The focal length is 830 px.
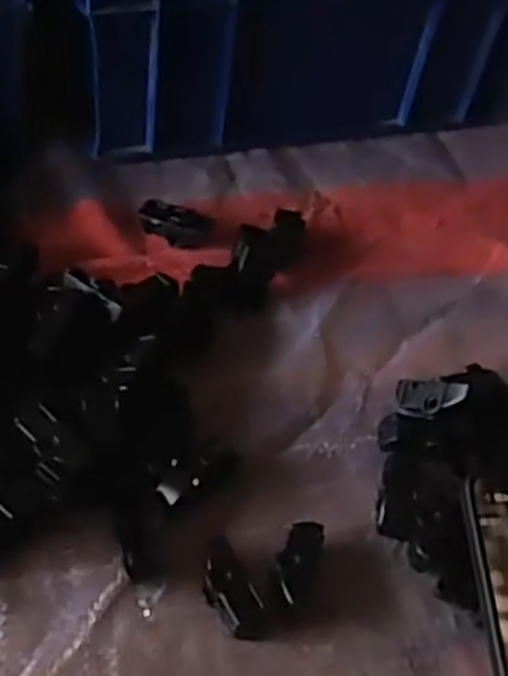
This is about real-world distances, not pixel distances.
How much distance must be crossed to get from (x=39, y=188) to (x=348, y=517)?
11.41 inches

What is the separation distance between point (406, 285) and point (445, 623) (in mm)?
227

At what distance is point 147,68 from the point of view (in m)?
0.547

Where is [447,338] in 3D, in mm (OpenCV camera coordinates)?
(112, 1, 497)

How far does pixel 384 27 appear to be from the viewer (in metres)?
0.584

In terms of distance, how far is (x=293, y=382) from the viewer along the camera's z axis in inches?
18.12

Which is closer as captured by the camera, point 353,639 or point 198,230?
point 353,639

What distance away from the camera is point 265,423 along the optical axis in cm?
43.7

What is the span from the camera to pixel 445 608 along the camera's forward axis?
37.6cm

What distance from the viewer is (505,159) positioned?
63.6 centimetres

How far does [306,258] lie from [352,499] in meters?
0.169

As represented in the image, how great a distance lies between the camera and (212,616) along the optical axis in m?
0.361

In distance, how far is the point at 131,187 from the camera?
565 millimetres

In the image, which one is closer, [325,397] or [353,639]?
[353,639]

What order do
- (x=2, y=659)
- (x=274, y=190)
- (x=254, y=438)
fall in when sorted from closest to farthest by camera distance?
1. (x=2, y=659)
2. (x=254, y=438)
3. (x=274, y=190)

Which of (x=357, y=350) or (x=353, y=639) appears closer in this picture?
(x=353, y=639)

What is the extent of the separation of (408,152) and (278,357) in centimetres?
23.6

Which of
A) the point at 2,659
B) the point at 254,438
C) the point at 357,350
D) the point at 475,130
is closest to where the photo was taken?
the point at 2,659

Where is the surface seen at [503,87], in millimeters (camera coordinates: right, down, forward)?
(187, -187, 670)

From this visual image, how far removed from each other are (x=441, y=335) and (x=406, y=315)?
0.084 feet

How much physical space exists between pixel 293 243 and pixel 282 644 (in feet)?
0.833

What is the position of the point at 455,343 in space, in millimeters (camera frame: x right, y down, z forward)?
(116, 4, 494)

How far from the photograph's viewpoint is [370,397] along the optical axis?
46.3 cm
